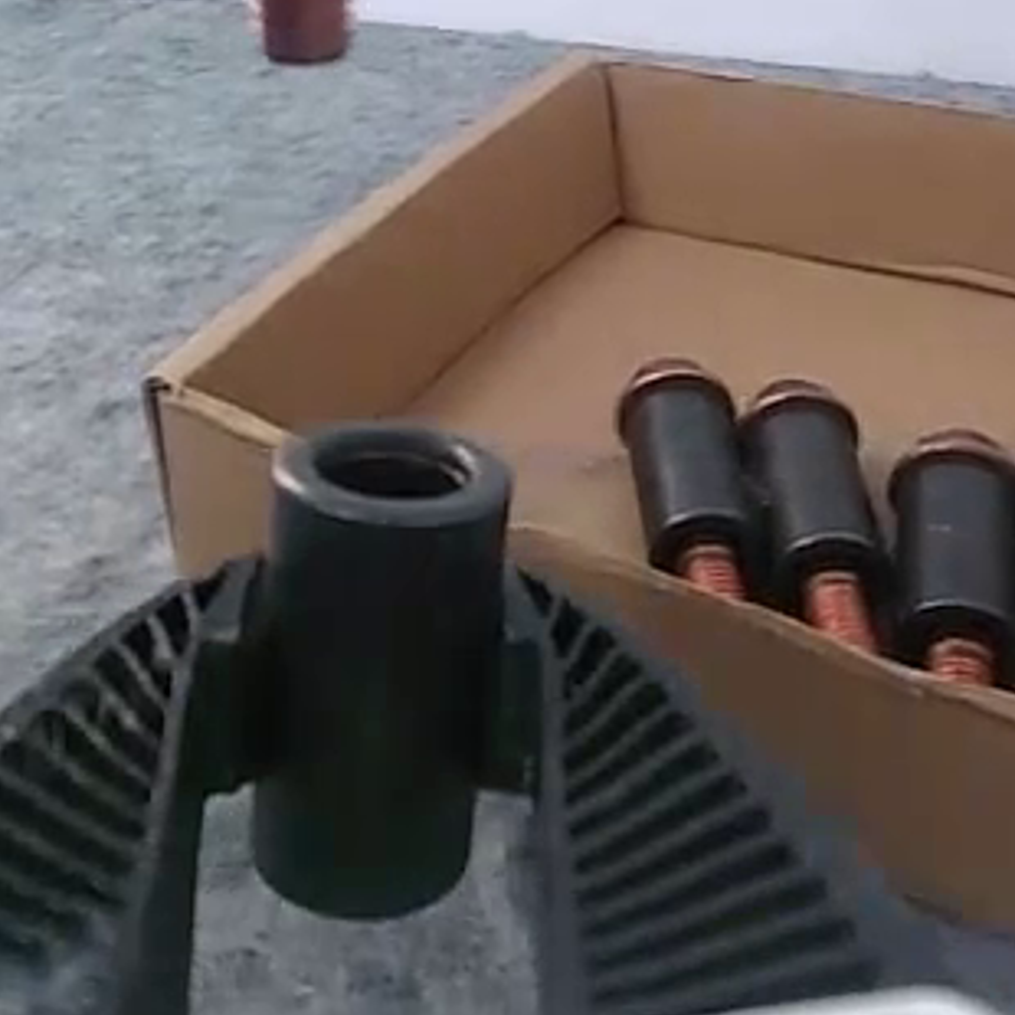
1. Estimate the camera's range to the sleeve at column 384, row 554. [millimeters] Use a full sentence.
The z-distance from the camera to the sleeve at column 384, row 554 is 109mm.
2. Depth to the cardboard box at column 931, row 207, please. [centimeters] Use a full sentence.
The cardboard box at column 931, row 207 is at a depth of 30.4cm.
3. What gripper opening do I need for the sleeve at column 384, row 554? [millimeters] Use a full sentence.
The span of the sleeve at column 384, row 554 from edge to edge is 19mm.
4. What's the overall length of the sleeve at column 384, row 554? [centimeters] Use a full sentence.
The actual length of the sleeve at column 384, row 554 is close to 4.0cm.
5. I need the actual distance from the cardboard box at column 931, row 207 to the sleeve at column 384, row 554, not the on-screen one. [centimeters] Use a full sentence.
From the cardboard box at column 931, row 207 to the sleeve at column 384, row 554 it is 22.3cm.
